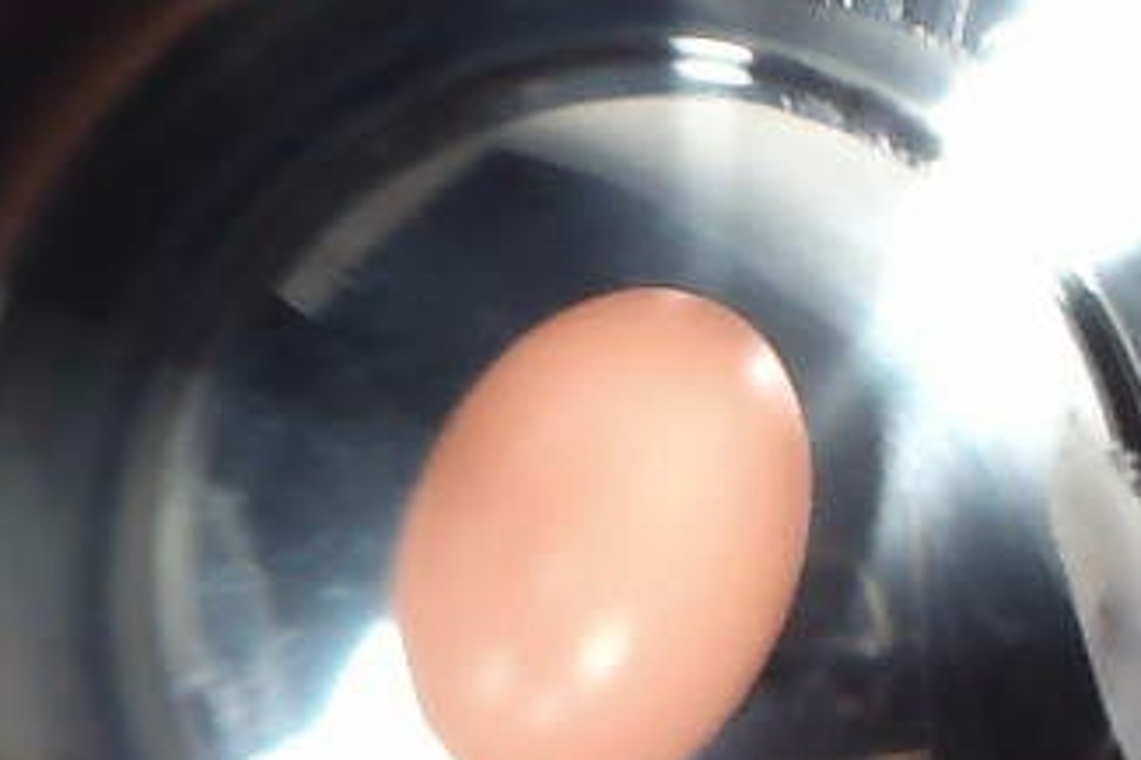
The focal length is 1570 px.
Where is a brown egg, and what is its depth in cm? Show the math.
Location: (596, 572)
Endpoints: (428, 468), (773, 640)
Apparent span = sqrt((773 - 428)^2 + (640 - 468)^2) = 385 px
Real span ≈ 4.0 cm
Depth = focal length * real span / apparent span = 1570 * 4.0 / 385 = 16.3 cm
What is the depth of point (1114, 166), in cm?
19.2
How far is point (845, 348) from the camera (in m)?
0.212
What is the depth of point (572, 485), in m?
0.157
